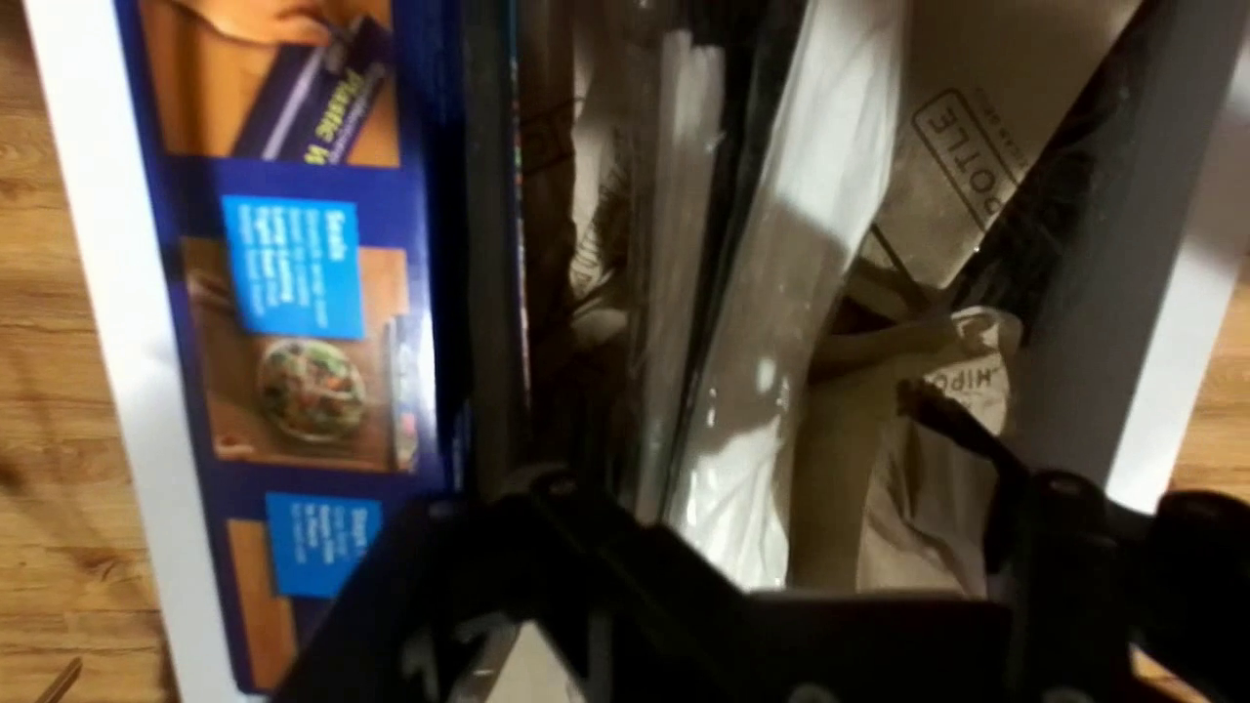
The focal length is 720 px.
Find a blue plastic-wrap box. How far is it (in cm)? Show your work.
Location: (294, 391)
Endpoints: (176, 346), (453, 338)
Apparent span = √((453 - 176)² + (346 - 338)²) = 277 px
Physical span ≈ 5.8 cm
Depth = focal length × physical span / apparent span = 720 × 5.8 / 277 = 15.1 cm
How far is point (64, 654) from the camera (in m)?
1.16
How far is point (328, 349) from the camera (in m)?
0.14
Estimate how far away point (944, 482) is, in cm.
14.8
